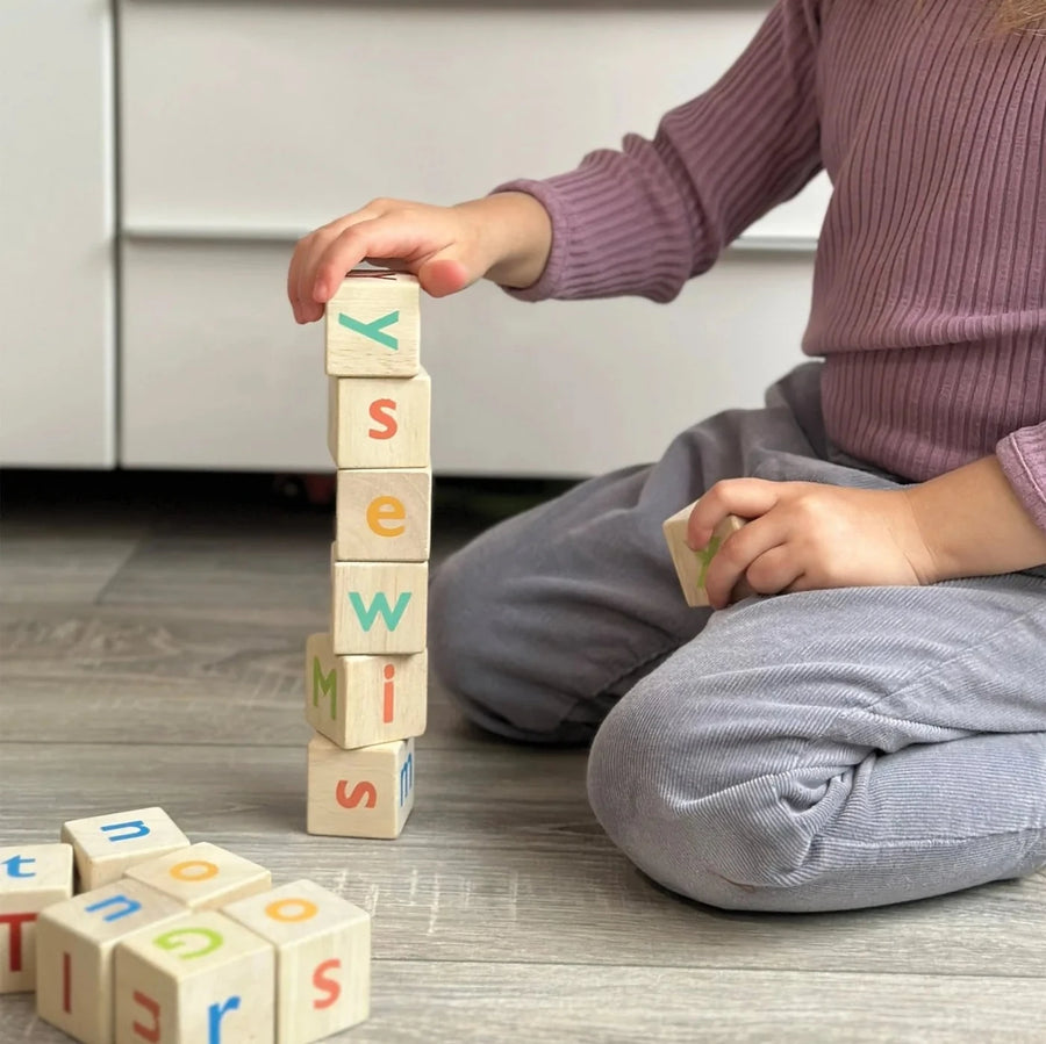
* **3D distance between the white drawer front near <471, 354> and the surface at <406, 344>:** 0.541 m
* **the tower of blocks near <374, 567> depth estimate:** 0.997 m
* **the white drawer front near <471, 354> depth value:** 1.512 m
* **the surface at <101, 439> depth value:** 1.517 m
